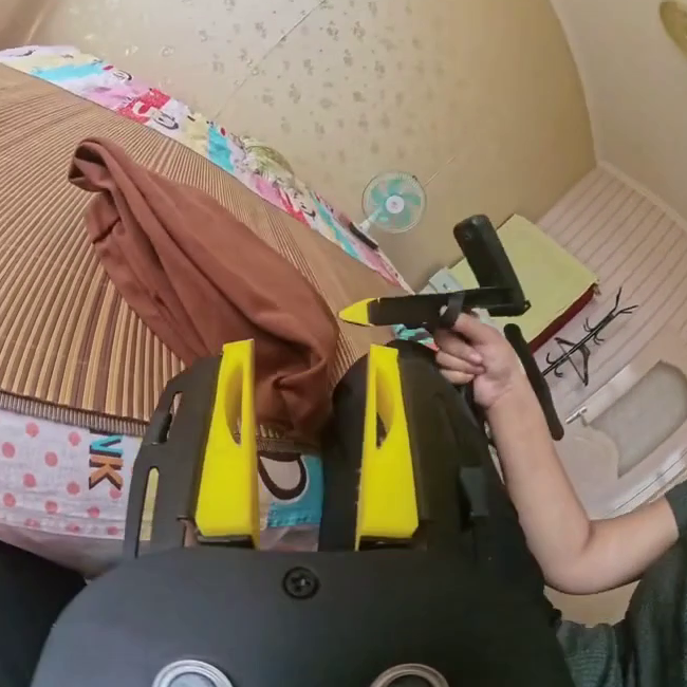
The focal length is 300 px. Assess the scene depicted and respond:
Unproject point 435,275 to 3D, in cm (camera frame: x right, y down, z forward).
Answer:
(87.8, -64.0, 272.2)

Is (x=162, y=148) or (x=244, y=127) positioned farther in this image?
(x=244, y=127)

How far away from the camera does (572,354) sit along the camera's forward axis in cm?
232.1

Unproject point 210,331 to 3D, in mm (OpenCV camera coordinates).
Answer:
(-138, -13, 291)

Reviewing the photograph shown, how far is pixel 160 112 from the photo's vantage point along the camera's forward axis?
2.758 ft

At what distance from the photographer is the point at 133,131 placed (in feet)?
1.88

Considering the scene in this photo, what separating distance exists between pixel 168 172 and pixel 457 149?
2.15m

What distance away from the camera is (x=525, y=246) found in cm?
240.3

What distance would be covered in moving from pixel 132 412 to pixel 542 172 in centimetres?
344.2

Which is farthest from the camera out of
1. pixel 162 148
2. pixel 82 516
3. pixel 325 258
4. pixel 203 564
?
pixel 325 258

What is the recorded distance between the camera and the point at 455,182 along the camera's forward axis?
2120 mm

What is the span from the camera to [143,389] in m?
0.23

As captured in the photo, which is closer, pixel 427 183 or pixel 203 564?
pixel 203 564

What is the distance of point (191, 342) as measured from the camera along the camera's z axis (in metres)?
0.30

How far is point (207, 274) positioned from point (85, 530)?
0.860 feet

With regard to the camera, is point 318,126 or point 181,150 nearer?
point 181,150

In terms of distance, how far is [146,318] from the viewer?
27.9cm

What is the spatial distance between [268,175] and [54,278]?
1.33m

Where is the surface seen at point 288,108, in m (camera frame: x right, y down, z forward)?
(-0.294, -1.395, 1.428)

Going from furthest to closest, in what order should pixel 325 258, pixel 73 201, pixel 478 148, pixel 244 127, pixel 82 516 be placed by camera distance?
pixel 478 148 → pixel 244 127 → pixel 325 258 → pixel 73 201 → pixel 82 516

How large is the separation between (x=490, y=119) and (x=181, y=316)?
2649mm

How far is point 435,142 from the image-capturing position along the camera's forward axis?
1.84 m

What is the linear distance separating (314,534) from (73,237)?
0.47 m
